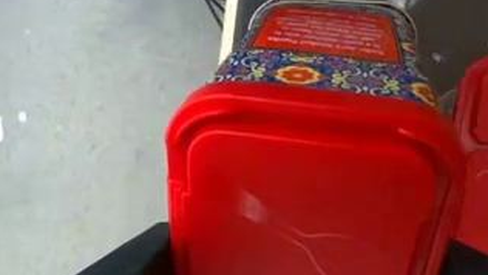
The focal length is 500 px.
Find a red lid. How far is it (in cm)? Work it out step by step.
Location: (315, 172)
Edge pixels: (172, 224), (442, 258)
Size in the image = sqrt((442 - 172)^2 + (258 - 224)^2) = 272 px
True size ≈ 4.6 cm
Depth = focal length * true size / size in the image = 500 * 4.6 / 272 = 8.5 cm
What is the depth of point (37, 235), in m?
1.26
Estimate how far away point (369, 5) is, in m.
0.13
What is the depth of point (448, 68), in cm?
22.0
